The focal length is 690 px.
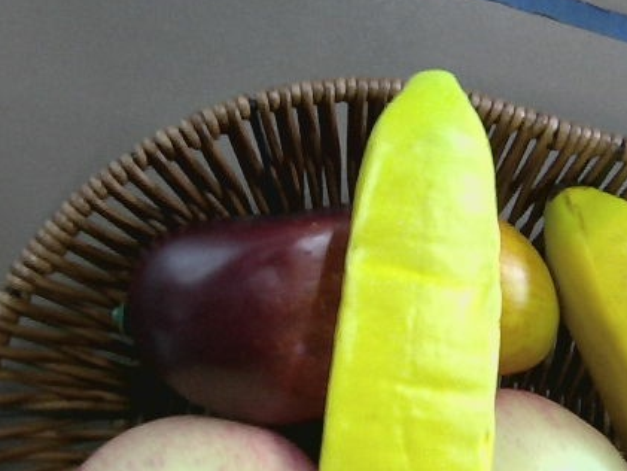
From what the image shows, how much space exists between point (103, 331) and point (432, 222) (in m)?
0.12

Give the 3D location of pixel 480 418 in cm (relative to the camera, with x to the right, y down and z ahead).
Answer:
(3.2, 3.5, 12.9)

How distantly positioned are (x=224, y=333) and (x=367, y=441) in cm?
5.5

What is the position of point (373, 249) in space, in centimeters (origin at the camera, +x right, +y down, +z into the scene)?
(1.2, 0.3, 13.8)

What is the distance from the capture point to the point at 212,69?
0.23m

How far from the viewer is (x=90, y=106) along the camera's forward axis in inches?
9.12

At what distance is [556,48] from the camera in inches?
9.64

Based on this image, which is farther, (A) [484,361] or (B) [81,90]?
(B) [81,90]

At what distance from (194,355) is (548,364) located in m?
0.11

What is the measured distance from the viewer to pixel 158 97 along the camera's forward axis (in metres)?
0.23

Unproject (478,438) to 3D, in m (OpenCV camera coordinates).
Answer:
(0.031, 0.039, 0.129)

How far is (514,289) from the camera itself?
182 mm

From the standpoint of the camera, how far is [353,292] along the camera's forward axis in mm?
138

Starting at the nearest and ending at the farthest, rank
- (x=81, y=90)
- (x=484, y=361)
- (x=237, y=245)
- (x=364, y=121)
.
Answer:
(x=484, y=361), (x=237, y=245), (x=364, y=121), (x=81, y=90)

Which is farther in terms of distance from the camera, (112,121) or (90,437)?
(112,121)

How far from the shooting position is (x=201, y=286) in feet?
0.57

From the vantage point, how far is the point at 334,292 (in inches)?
6.72

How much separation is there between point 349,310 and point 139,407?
107 mm

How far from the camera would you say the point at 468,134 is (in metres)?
0.15

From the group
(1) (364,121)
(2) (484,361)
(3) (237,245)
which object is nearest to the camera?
(2) (484,361)

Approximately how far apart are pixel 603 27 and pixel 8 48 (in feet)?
0.68

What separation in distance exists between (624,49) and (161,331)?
0.19 m
